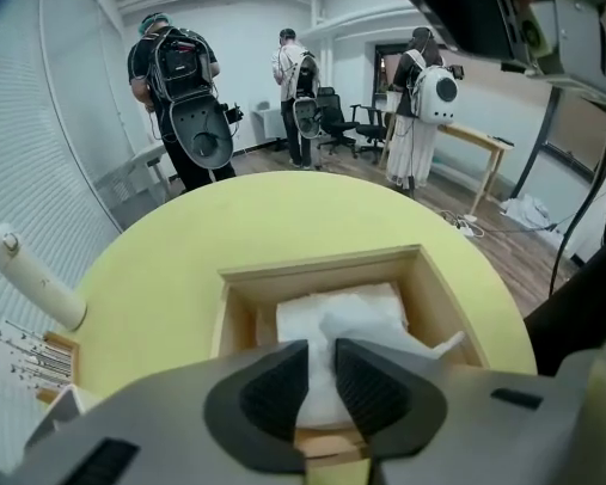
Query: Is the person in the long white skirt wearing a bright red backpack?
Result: No, the backpack worn by that person is white.
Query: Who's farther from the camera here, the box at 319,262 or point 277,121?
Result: point 277,121
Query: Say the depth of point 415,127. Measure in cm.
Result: 122.9
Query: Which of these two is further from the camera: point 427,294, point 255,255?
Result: point 255,255
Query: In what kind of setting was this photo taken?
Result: It was taken in an indoor room with white walls, a wood-look floor, desks and office chairs.
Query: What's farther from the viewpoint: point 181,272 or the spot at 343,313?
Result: point 181,272
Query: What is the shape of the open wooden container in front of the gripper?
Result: Rectangular
